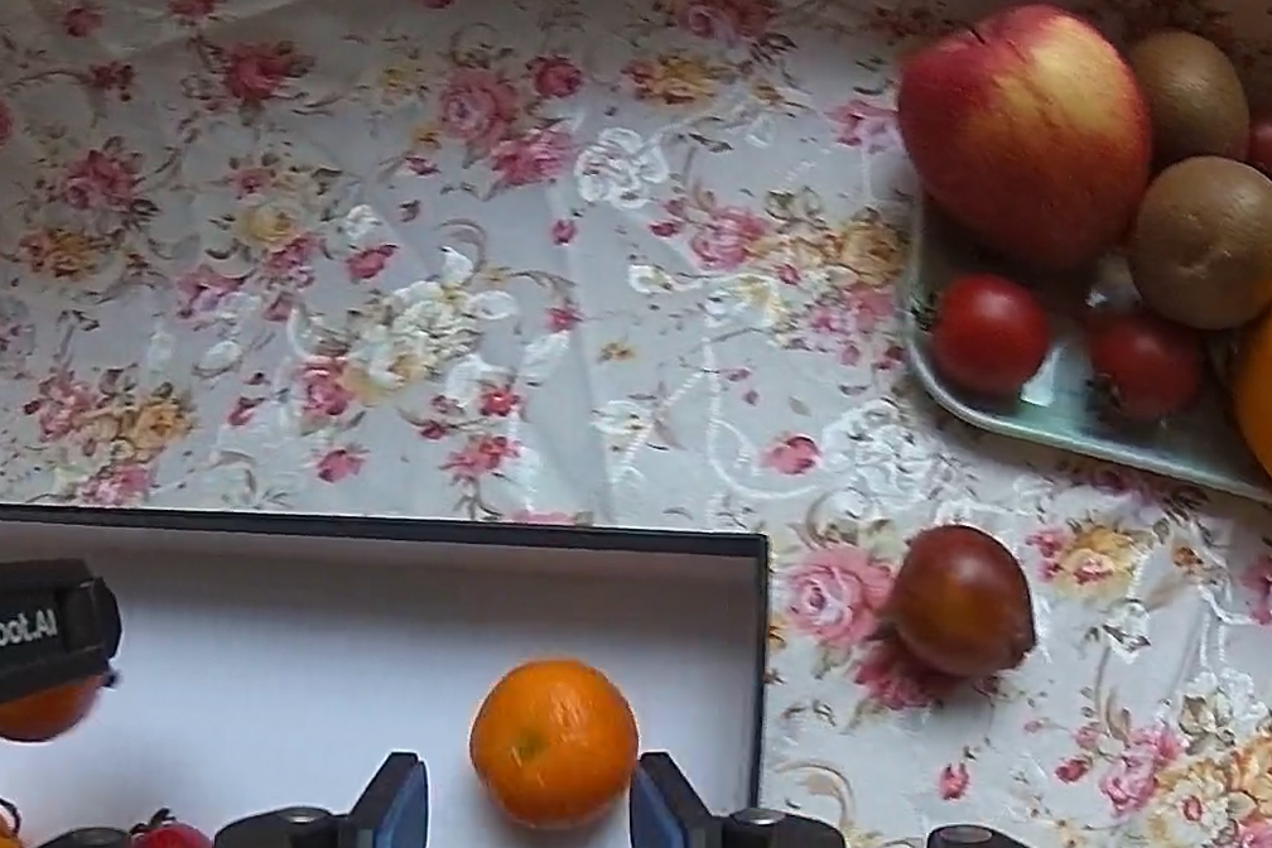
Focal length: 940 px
1. If a zoomed-in crop is centered on the large orange @ column 553, row 733 and I want it on the red tomato @ column 987, row 341 instead, which way do I slide the crop, left or right?
right
2. Suppose the large orange @ column 553, row 733 and the red tomato @ column 987, row 341 swapped spots. In the image, which side of the large orange @ column 553, row 733 would the red tomato @ column 987, row 341 then be on: left or right?
left
3. In an unaltered print of this photo, which half, right or left, should you tell a friend to check for the part of the box @ column 287, row 649?
left
4. Would the box @ column 287, row 649 mostly fit inside a crop of the image's right half?
no
